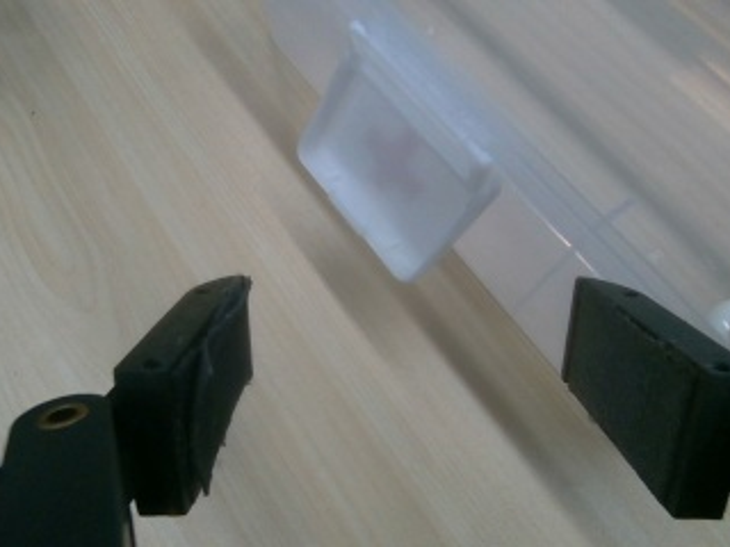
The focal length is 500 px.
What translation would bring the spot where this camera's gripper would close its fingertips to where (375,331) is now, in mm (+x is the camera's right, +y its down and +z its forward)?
(-4, 19, 107)

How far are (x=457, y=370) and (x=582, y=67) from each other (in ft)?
0.566

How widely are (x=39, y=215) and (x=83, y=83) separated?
0.078 metres

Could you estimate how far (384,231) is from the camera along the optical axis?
6.91 inches

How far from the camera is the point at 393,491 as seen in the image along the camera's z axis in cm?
19.9

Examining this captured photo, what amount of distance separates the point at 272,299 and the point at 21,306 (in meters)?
0.117

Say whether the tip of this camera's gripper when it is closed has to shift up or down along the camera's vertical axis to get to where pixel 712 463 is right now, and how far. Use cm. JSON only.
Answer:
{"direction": "down", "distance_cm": 2.0}

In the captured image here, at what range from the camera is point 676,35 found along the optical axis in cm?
26.2

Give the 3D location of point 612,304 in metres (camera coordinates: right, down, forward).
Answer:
(0.043, 0.005, 0.086)

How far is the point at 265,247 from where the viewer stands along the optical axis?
0.233m

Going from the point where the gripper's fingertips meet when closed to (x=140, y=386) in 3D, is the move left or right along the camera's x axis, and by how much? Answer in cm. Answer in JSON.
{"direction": "left", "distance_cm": 3.8}

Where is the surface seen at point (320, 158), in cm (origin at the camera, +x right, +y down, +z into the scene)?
(-1.7, -4.3, 18.7)

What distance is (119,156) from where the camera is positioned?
0.251 metres

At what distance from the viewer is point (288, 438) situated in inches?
8.14

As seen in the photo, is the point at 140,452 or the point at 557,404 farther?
the point at 557,404

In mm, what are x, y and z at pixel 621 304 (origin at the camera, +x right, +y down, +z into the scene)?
(44, 5, 85)

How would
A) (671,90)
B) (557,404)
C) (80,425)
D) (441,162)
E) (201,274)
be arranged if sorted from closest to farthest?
(80,425) < (441,162) < (557,404) < (201,274) < (671,90)

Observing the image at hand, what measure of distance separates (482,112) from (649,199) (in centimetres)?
14.2

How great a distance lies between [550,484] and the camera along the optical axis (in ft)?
0.652

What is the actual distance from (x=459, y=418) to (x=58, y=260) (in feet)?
0.653

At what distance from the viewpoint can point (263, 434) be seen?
0.207 m

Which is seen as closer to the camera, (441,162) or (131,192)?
(441,162)

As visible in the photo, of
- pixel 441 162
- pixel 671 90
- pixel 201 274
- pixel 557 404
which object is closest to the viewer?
pixel 441 162

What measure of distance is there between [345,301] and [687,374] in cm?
16.4

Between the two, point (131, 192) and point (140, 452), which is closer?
point (140, 452)

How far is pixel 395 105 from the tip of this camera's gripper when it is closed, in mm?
73

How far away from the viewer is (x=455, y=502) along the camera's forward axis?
19.8cm
